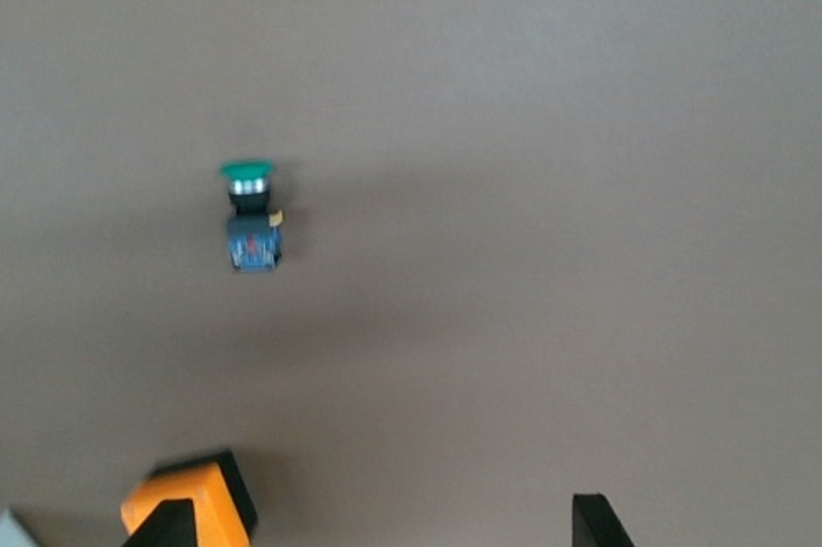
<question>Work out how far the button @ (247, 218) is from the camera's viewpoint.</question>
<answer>about 474 millimeters</answer>
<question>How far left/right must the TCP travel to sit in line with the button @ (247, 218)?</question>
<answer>left by 120 millimeters</answer>
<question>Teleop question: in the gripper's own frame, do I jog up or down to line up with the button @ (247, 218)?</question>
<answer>up</answer>
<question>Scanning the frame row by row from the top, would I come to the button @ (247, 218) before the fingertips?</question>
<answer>yes</answer>
